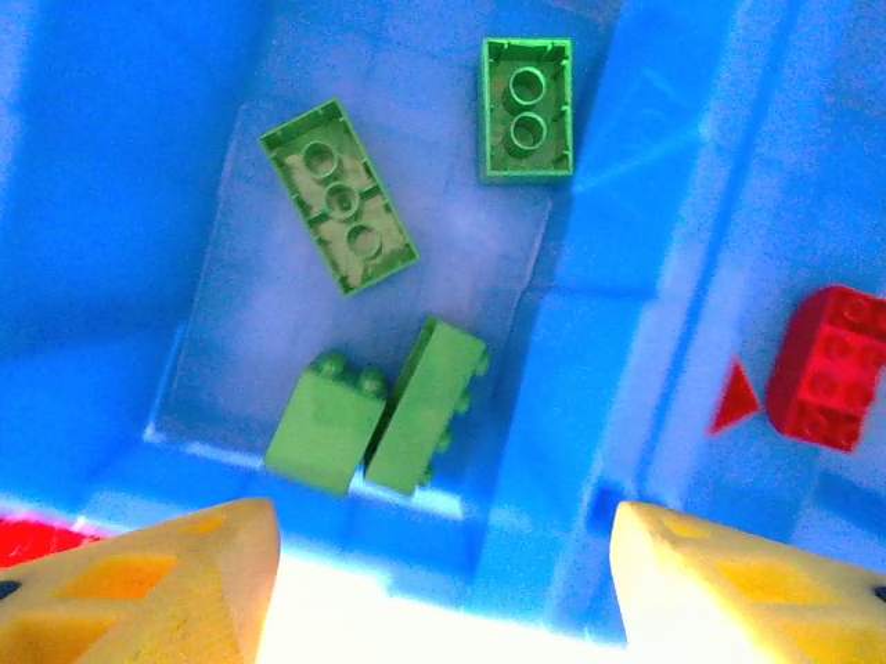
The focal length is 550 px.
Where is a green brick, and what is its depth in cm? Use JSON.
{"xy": [321, 162], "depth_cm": 19.5}
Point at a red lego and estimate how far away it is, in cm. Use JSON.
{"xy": [832, 358], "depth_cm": 21.3}
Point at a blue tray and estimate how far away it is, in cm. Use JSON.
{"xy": [170, 298], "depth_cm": 19.4}
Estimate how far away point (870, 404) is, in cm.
21.6
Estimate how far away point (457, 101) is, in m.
0.21
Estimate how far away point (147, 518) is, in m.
0.17
